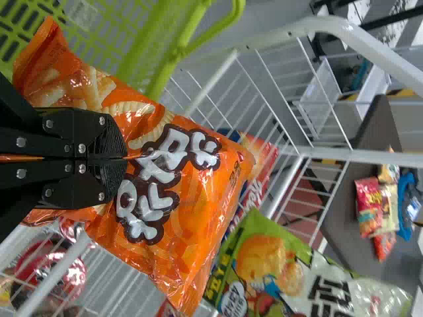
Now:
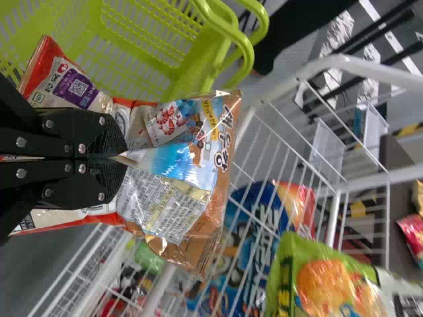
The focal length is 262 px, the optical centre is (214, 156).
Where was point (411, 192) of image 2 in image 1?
hidden
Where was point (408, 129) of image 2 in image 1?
[406, 92]
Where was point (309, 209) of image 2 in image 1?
[267, 166]
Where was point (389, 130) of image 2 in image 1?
[389, 88]
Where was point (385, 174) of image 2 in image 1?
[349, 150]
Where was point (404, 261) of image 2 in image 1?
[346, 214]
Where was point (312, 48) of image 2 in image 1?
out of view
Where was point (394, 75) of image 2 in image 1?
[390, 61]
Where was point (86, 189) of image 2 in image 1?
on the gripper
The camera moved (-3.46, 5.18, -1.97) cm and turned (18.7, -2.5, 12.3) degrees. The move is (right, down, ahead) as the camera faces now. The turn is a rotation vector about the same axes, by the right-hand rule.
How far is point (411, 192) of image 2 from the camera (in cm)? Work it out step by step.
Match in image 1: hidden, so can't triangulate
Depth by eye ~ 117.2 cm
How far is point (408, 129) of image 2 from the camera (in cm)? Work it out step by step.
Match in image 1: (406, 92)
Lens distortion: small
Without the rotation = (406, 92) rotated by (-18.7, 2.5, -12.3) degrees = (405, 138)
Parallax in y = 138 - 129 = 9 px, too small to triangulate
Depth by eye ~ 195.4 cm
